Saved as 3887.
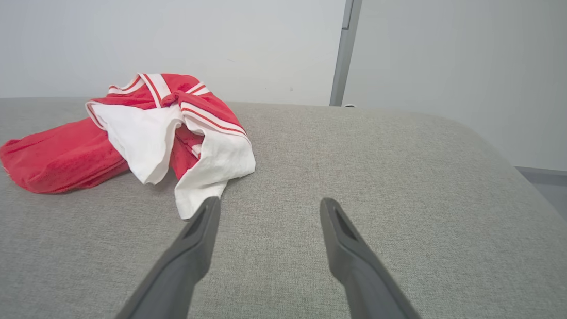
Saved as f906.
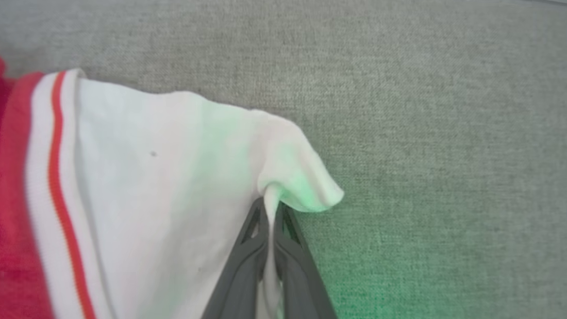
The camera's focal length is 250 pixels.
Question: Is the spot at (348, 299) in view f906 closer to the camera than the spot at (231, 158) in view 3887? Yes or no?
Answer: Yes

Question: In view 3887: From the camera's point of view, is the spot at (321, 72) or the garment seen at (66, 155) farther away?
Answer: spot at (321, 72)

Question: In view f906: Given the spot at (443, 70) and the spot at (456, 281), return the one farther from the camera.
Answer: spot at (443, 70)

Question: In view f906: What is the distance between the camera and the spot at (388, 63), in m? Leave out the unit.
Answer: 0.13

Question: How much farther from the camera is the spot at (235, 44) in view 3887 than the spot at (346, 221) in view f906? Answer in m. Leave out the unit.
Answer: 0.46

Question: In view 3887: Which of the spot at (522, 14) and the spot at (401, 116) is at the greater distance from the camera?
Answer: spot at (522, 14)

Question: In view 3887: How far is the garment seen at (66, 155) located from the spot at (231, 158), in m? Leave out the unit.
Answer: 0.16

